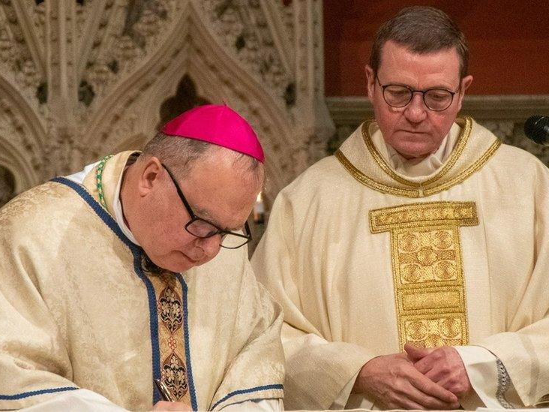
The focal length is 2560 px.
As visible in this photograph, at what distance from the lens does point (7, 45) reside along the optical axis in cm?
1198

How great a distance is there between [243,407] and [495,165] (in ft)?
7.57

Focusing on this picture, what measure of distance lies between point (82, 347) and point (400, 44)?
2.27 m

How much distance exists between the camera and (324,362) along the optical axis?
28.5 feet

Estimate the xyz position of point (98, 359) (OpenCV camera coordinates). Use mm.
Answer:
(-506, 440, 7360)

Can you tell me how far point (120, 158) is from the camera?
25.9 feet

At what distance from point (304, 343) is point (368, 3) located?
174 inches

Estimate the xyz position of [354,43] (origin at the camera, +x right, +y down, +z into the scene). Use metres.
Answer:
(0.40, -0.82, 12.87)

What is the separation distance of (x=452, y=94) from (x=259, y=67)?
134 inches

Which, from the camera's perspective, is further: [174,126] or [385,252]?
[385,252]

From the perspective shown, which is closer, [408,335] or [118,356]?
[118,356]

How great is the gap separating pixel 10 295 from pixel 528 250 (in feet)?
8.56

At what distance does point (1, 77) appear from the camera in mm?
11822

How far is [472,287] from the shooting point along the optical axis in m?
9.15

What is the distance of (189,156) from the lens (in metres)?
7.27

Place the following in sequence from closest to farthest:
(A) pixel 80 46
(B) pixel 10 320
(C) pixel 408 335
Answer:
(B) pixel 10 320, (C) pixel 408 335, (A) pixel 80 46

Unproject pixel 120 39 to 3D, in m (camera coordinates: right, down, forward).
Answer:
(-0.74, -0.80, 12.22)

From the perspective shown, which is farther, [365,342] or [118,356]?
[365,342]

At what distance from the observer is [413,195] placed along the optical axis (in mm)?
9452

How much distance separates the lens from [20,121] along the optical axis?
11.9 metres

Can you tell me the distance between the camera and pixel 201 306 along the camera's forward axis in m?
7.96

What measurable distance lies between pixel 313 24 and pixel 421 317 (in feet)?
11.6

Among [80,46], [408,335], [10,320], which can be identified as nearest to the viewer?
[10,320]
